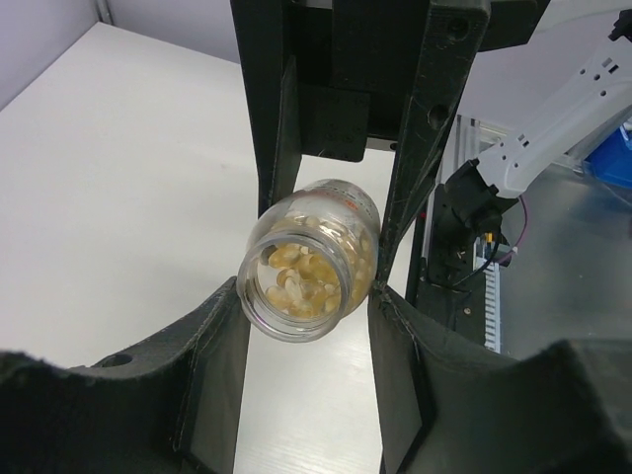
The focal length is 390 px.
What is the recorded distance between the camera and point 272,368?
19.03 inches

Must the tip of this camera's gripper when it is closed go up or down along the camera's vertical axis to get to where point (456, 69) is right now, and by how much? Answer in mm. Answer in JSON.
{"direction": "up", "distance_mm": 84}

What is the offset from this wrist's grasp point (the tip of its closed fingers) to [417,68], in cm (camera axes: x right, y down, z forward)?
(4.3, -8.6, 0.4)

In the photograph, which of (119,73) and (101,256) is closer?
(101,256)

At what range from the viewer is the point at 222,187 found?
2.017ft

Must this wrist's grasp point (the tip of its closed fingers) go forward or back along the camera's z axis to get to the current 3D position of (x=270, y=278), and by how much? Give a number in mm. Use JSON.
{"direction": "back", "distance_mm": 19}

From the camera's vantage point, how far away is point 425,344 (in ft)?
0.272

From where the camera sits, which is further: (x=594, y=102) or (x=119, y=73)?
(x=119, y=73)

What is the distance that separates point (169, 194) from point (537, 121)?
50.8cm

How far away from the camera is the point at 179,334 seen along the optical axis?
89 millimetres

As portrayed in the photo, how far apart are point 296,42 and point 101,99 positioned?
634 millimetres

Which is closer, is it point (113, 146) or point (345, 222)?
point (345, 222)

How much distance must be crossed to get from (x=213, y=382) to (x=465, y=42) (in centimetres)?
14.4

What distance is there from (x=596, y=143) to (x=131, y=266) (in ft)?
2.785

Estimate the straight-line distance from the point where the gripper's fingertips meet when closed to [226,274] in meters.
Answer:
0.410

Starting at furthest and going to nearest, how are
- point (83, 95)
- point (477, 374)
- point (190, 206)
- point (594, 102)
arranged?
1. point (83, 95)
2. point (190, 206)
3. point (594, 102)
4. point (477, 374)

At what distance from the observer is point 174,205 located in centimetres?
58.3

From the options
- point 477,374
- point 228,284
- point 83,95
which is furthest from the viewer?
point 83,95

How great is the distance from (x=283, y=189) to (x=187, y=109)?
57.8cm

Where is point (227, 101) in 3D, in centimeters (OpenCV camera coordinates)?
(-16.6, -25.6, 71.8)

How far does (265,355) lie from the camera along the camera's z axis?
1.610 ft

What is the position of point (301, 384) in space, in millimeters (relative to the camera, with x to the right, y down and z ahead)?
(-19, 180, 479)

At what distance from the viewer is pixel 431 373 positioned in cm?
6.9

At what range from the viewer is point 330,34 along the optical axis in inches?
6.86

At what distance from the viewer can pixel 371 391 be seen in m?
0.489

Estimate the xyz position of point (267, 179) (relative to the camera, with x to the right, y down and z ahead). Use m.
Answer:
(-0.023, -0.028, 0.179)

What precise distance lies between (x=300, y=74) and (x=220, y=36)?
2.300 feet
